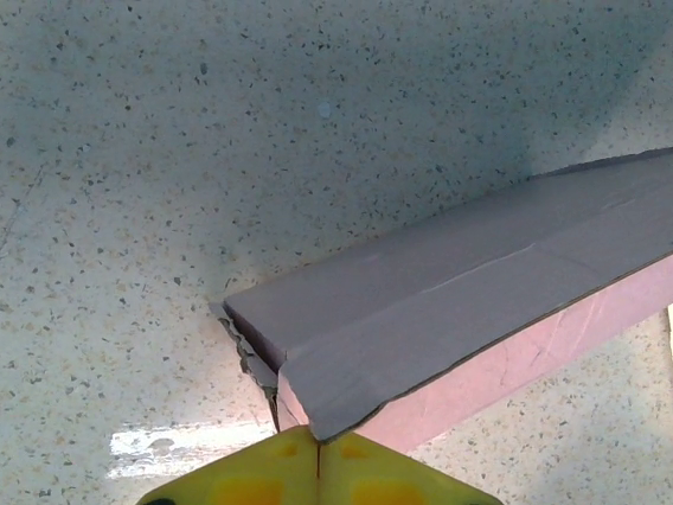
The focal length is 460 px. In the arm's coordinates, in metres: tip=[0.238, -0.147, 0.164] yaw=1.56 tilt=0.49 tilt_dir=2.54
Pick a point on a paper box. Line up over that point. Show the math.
Paper box: at (388, 340)
Going straight down, the gripper lands at: (235, 329)
Offset right in the picture ~ 0.015 m
Offset up in the picture ~ 0.022 m (measured parallel to the ground, though from here the point appears below the landing spot)
Picture right, in the arm's axes = (cos(yaw), sin(yaw)) = (cos(1.56), sin(1.56)) = (0.011, 1.000)
Picture up, in the arm's axes = (-sin(yaw), cos(yaw)) = (-1.000, 0.011)
Move = offset right * picture right + offset up * picture up = 0.015 * (0.011, 1.000) + 0.022 * (-1.000, 0.011) = (-0.022, 0.015) m
New position = tip + move = (0.238, -0.147) + (-0.022, 0.015) = (0.216, -0.132) m
Length of the move = sqrt((-0.022)**2 + 0.015**2) = 0.027 m
Lined up before moving (within 0.02 m)? 0.027 >= 0.02, so no
